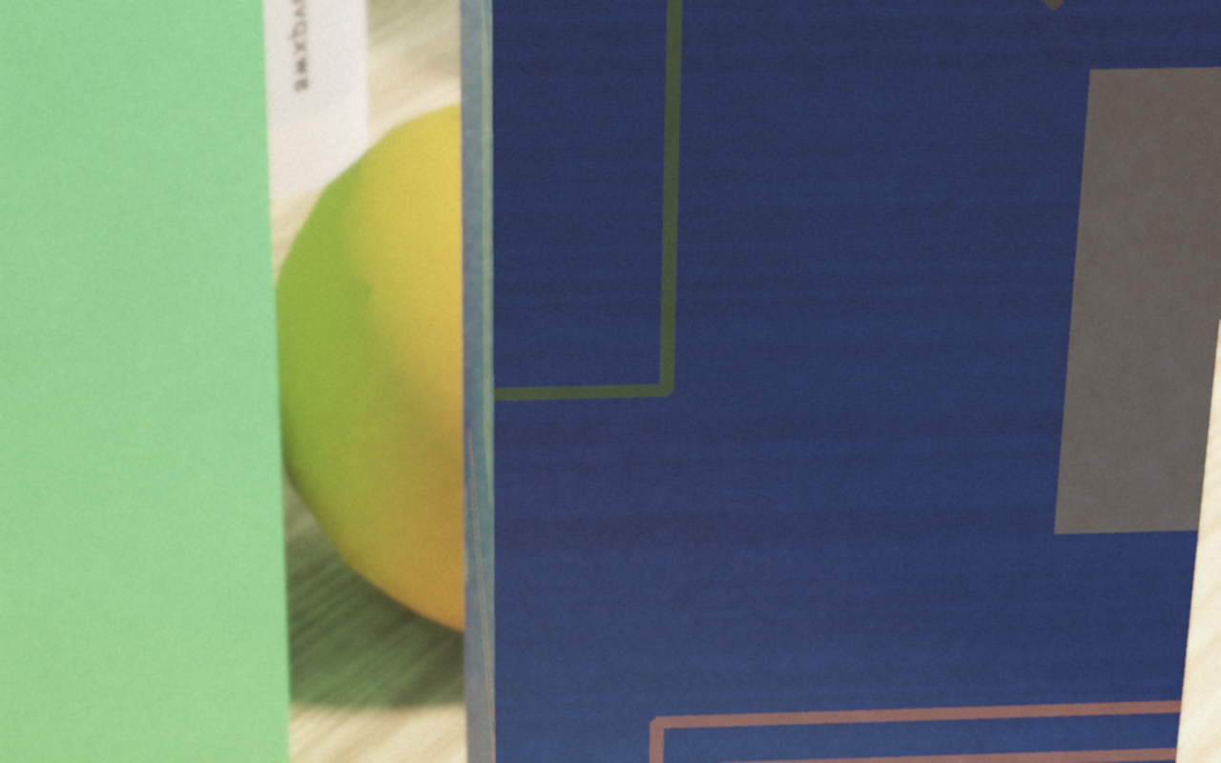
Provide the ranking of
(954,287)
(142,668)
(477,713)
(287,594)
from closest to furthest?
(954,287) < (477,713) < (142,668) < (287,594)

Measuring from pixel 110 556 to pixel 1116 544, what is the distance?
0.642ft

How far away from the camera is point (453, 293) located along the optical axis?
1.641 feet

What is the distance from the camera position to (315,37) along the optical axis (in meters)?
0.672

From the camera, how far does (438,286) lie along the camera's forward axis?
0.501m

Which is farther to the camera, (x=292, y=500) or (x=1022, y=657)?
(x=292, y=500)

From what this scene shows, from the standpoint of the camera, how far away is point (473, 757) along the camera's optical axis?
386mm

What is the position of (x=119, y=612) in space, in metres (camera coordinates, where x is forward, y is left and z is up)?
(0.485, 0.065, -0.031)

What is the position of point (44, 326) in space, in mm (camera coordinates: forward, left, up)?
(463, 71, 7)

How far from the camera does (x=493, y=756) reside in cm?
32.8

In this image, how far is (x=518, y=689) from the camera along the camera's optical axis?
1.055 feet

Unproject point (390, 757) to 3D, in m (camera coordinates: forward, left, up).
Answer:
(0.516, 0.031, -0.053)

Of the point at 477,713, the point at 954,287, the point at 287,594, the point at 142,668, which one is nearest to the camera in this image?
the point at 954,287

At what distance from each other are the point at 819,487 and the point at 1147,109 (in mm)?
43

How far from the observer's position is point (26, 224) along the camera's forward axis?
17.96 inches

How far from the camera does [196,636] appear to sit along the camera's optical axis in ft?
1.610

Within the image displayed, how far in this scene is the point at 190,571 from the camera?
1.595 ft

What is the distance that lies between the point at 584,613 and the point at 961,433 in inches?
1.43

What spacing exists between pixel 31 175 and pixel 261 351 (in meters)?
0.040

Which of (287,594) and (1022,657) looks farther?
(287,594)

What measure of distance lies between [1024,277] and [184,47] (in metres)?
0.173

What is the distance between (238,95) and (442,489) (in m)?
0.072
